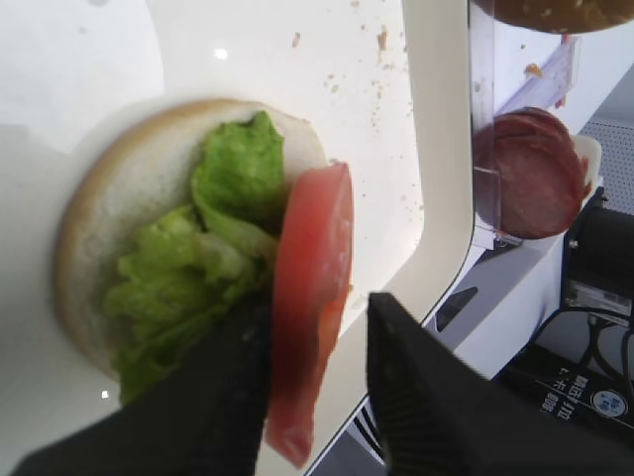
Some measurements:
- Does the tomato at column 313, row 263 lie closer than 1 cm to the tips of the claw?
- No.
